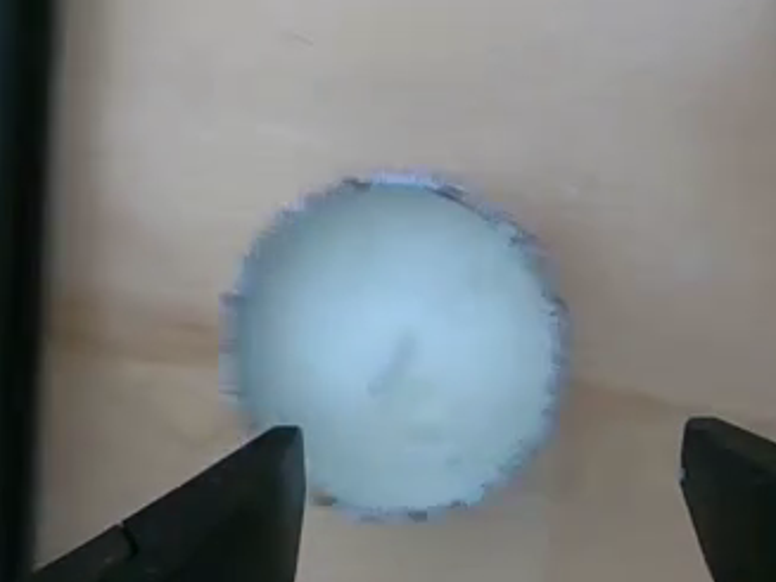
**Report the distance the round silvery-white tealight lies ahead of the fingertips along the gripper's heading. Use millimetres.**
About 26 mm

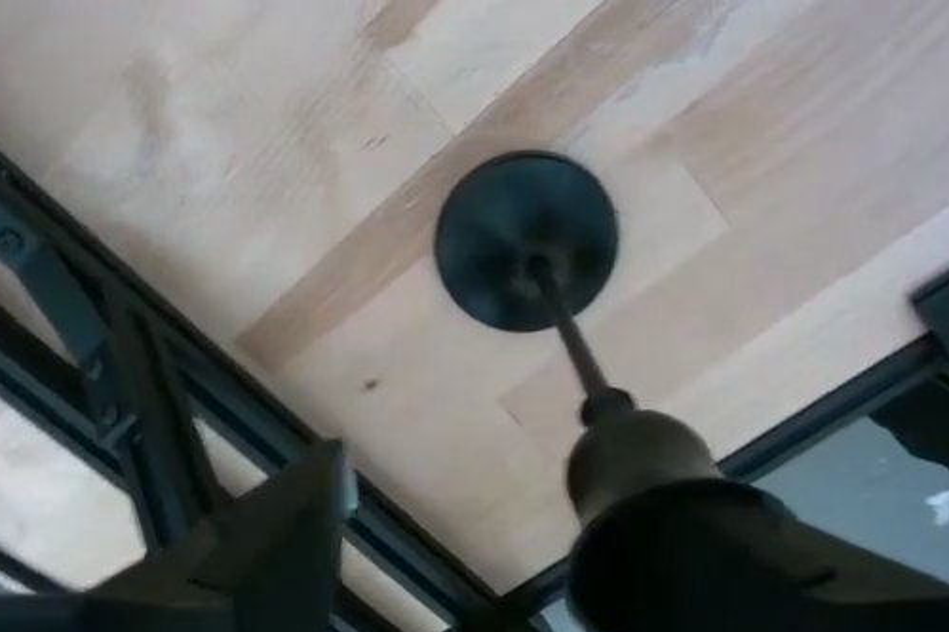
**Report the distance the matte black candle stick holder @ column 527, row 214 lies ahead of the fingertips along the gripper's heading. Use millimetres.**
About 127 mm

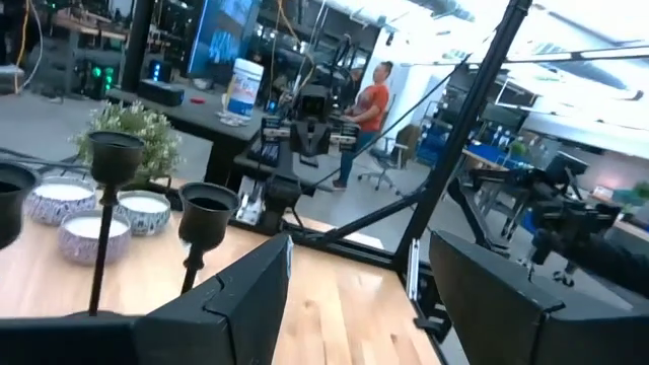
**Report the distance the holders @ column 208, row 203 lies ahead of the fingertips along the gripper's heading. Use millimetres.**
About 66 mm

